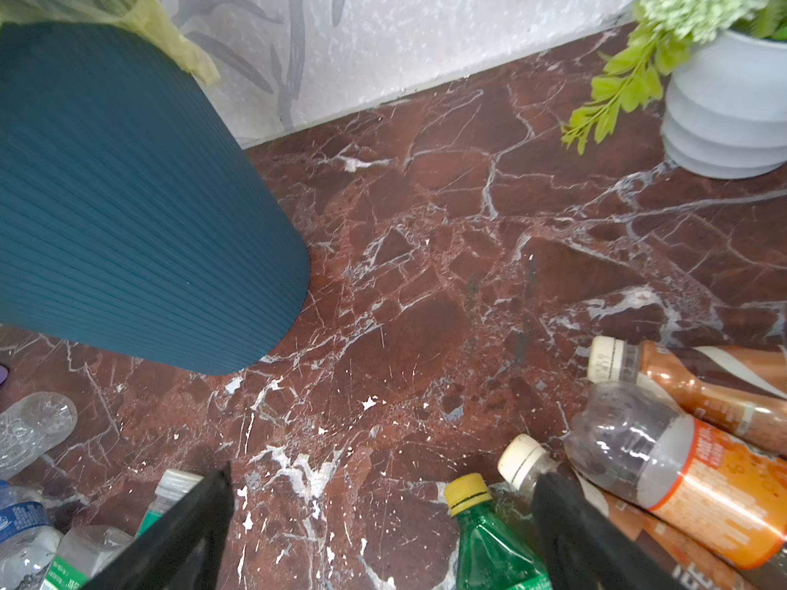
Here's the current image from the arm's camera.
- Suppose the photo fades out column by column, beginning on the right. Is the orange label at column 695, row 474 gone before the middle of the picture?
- yes
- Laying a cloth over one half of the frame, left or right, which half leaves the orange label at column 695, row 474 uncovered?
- left
